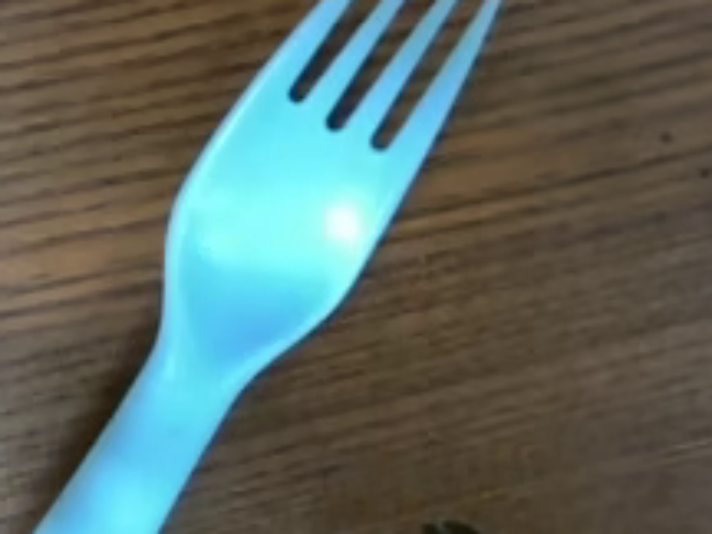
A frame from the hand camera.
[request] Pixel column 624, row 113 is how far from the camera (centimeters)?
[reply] 14.9 cm or so.
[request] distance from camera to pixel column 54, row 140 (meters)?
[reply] Estimated at 0.135 m.
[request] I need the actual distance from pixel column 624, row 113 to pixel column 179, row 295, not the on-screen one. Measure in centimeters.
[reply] Estimated: 6.3 cm.
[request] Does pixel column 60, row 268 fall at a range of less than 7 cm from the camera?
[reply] No.
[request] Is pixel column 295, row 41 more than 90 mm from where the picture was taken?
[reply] Yes.
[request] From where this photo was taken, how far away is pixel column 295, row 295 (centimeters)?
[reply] About 14.0 cm.
